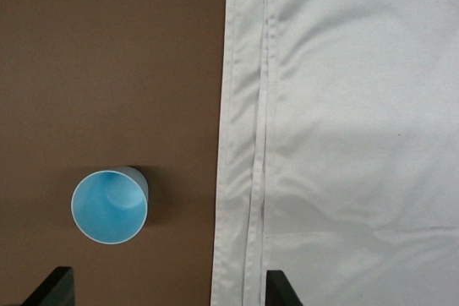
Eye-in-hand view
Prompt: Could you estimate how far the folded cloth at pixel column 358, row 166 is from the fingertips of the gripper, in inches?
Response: 12.8

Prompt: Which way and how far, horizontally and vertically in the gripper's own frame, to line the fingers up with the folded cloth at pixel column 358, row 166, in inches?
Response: 8.5 to the right, 1.3 up

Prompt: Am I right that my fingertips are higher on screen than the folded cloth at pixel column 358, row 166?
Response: no

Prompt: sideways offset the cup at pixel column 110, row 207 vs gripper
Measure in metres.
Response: 0.089 to the left

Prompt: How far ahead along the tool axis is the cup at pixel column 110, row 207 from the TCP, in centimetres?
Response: 23.5

